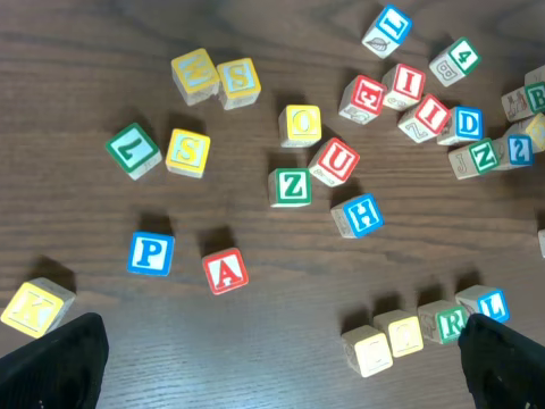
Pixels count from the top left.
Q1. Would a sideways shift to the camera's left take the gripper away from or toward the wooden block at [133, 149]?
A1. Toward

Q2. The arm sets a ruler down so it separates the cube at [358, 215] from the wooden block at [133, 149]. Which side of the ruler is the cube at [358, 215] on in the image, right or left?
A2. Right

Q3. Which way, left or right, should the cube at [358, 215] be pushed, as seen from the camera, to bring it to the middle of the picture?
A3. Left

